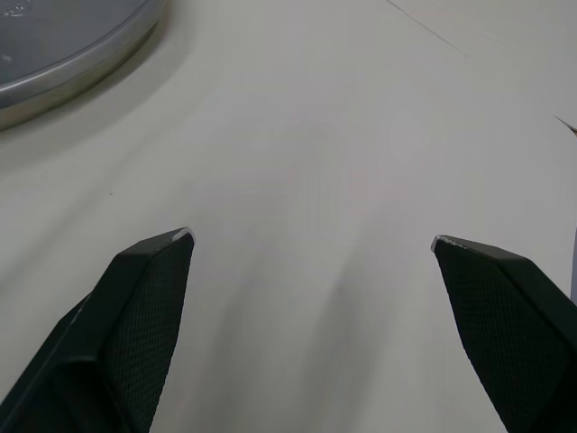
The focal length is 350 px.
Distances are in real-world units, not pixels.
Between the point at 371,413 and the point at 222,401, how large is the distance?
0.172ft

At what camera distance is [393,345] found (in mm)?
132

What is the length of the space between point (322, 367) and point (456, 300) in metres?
0.057

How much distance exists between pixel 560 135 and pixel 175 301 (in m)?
0.262

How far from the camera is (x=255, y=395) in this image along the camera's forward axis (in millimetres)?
113

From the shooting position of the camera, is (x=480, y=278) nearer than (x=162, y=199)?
Yes

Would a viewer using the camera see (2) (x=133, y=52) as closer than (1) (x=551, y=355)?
No

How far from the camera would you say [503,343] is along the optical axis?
0.070 meters

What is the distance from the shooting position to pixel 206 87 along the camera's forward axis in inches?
6.22

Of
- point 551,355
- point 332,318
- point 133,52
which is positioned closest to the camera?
point 551,355

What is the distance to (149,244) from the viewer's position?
0.275ft

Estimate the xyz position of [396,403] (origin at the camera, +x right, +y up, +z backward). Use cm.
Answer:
(3.8, -6.5, -12.3)

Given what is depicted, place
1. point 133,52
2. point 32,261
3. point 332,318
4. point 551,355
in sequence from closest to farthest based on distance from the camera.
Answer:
1. point 551,355
2. point 32,261
3. point 332,318
4. point 133,52

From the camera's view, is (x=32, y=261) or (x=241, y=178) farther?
(x=241, y=178)

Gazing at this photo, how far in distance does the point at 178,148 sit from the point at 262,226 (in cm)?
4.6

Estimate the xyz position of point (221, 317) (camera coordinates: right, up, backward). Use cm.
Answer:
(-2.3, -3.4, -11.9)

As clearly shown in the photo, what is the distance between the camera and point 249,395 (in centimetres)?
11.2

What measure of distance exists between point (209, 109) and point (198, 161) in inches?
1.08

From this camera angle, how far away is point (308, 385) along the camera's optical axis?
0.395 feet

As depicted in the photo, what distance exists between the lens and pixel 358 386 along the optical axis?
0.124 metres

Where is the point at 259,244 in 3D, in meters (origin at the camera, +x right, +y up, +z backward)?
(-0.011, -0.010, -0.135)

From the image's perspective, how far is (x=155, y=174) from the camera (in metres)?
0.134
